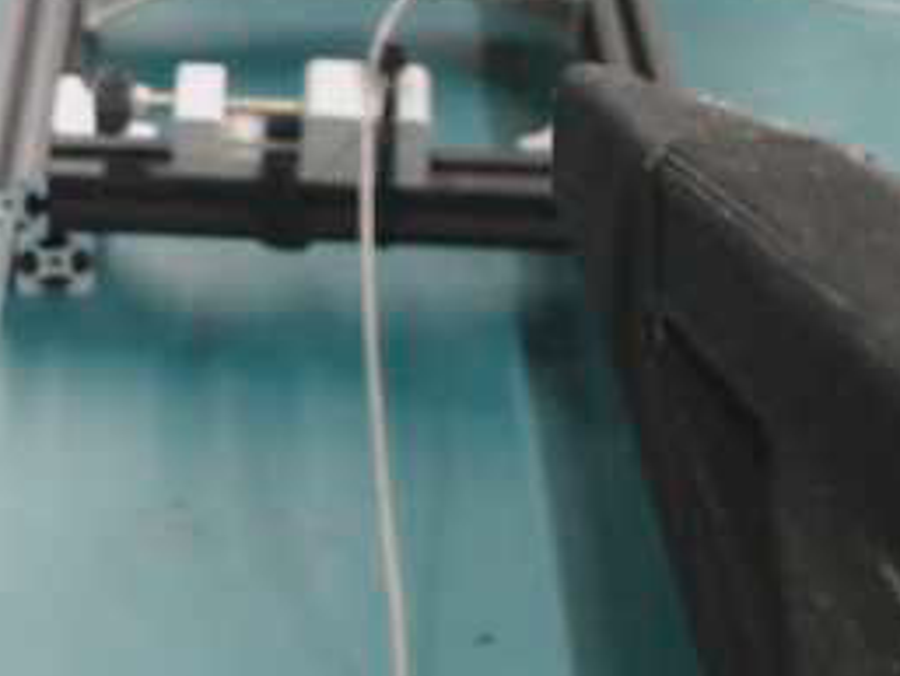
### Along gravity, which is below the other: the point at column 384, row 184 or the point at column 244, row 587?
the point at column 244, row 587

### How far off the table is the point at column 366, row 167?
about 3.6cm

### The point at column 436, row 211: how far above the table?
about 1.8cm

